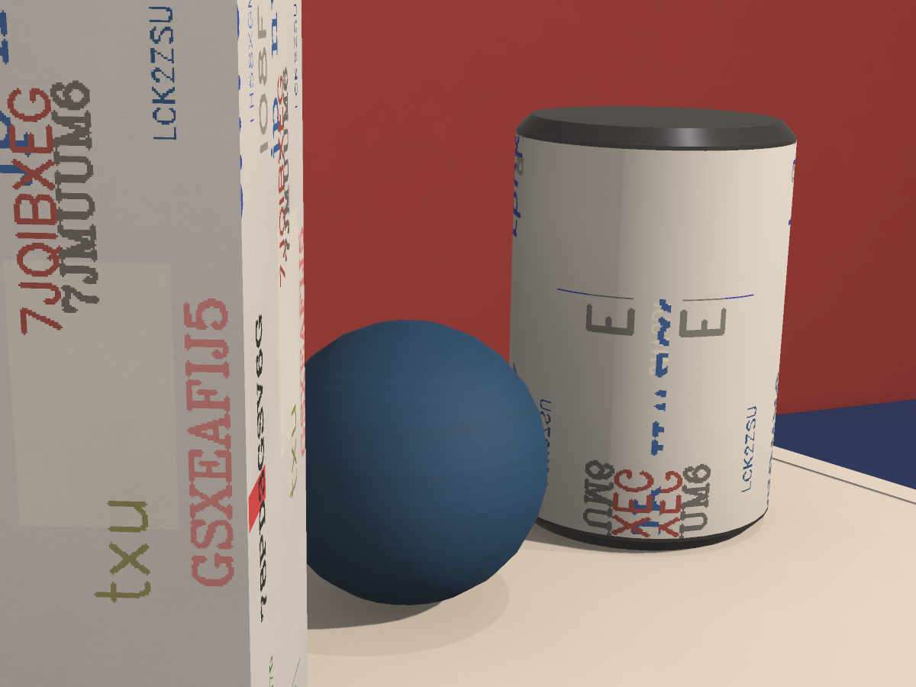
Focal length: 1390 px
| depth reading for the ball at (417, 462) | 11.6 inches |
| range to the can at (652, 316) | 13.6 inches |
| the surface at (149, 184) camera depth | 7.8 inches |
